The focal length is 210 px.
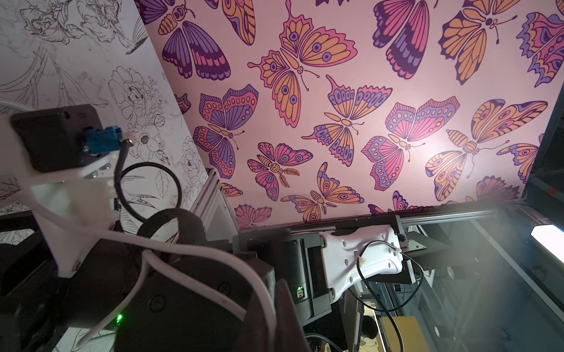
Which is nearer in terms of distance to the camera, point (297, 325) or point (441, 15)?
point (297, 325)

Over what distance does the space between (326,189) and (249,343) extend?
65.6cm

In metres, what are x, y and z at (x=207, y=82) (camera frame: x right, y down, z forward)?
(-0.198, -0.231, 0.547)

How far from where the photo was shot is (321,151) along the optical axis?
0.631 m

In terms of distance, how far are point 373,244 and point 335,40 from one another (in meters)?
0.425

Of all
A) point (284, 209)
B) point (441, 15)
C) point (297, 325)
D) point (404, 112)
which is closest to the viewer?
point (297, 325)

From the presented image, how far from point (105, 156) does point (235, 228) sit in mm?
679

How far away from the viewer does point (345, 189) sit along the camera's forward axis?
2.289ft

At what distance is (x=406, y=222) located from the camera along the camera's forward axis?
70.5 cm

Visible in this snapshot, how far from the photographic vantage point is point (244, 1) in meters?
0.456

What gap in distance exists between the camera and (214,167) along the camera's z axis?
68.1cm

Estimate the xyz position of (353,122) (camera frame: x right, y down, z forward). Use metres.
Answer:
(0.192, -0.136, 0.583)

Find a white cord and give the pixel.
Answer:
(189, 251)

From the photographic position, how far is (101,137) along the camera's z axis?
120 mm

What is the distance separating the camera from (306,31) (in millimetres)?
479

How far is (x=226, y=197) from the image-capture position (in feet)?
2.439

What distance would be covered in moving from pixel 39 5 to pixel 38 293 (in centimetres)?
36.7
